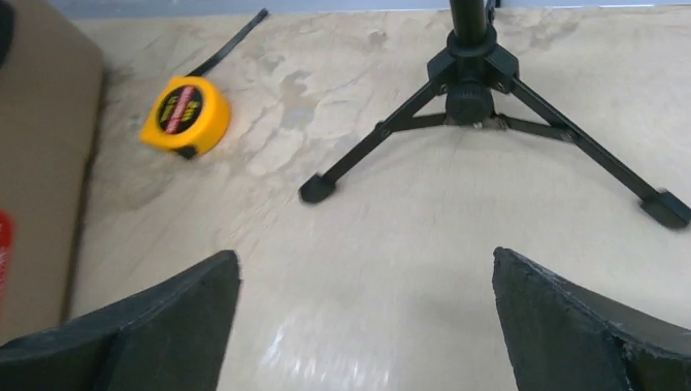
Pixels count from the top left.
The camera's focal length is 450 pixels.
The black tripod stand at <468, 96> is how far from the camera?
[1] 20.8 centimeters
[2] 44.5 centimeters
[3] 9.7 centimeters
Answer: [1] 20.8 centimeters
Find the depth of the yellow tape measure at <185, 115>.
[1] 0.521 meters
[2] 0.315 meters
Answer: [2] 0.315 meters
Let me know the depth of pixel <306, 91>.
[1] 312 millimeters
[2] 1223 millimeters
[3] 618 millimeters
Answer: [1] 312 millimeters
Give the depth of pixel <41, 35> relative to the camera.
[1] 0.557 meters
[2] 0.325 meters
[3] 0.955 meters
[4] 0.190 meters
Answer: [2] 0.325 meters
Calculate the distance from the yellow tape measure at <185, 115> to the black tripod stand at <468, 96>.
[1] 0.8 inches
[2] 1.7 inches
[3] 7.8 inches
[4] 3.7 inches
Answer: [3] 7.8 inches
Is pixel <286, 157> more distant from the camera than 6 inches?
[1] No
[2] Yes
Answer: [2] Yes
